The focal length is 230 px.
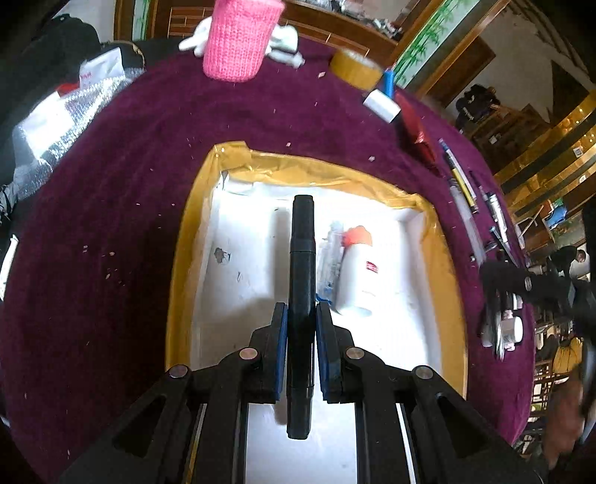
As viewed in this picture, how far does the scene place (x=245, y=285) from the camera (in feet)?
0.46

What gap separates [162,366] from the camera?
0.11 m

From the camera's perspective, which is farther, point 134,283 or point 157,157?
point 157,157

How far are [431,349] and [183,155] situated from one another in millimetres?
268

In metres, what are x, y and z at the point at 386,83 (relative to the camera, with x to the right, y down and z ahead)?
(0.171, -0.327, 0.330)

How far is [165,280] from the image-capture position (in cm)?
12.7

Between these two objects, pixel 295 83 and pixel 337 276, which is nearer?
pixel 337 276

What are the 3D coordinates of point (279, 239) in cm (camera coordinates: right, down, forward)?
(-1.3, -0.9, 15.8)

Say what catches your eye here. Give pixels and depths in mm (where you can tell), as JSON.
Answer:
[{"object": "orange cap", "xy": [357, 236], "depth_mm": 164}, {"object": "pink knitted cup", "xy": [238, 41]}, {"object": "thick black marker", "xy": [303, 253], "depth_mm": 129}, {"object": "gold-rimmed box", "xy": [443, 261], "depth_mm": 166}]

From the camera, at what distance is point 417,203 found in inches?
7.09

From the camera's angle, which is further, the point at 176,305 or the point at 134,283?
the point at 134,283

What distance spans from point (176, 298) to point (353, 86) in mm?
436

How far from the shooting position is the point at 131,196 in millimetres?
135

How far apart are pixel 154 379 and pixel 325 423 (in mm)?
113

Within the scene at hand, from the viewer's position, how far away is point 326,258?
0.16 metres

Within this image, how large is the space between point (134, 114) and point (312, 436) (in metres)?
0.32

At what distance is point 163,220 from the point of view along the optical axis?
139 millimetres

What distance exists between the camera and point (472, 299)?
0.770 feet
